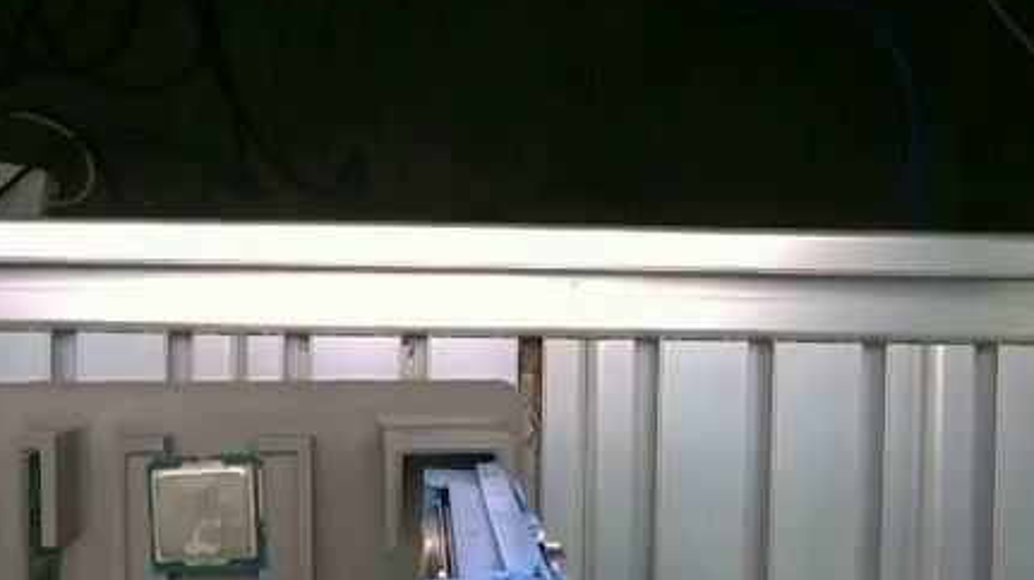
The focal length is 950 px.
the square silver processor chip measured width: 3.5 cm
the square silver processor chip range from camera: 30.3 cm
